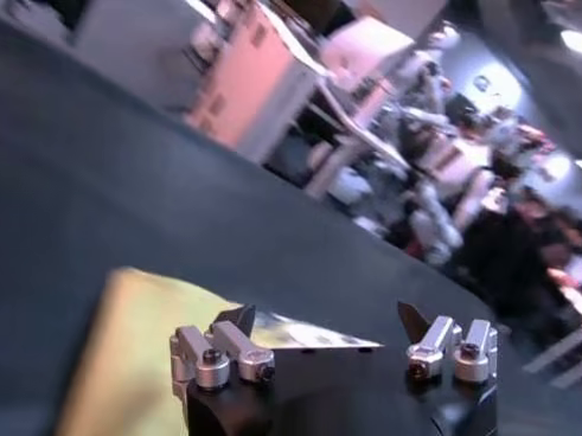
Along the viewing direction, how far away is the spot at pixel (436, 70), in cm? 266.7 cm
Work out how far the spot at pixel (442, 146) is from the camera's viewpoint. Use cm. 218.5 cm
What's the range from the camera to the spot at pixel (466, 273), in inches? 129.9 in
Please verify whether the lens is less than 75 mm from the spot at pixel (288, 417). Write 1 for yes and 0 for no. 0
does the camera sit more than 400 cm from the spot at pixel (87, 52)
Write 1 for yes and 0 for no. 0
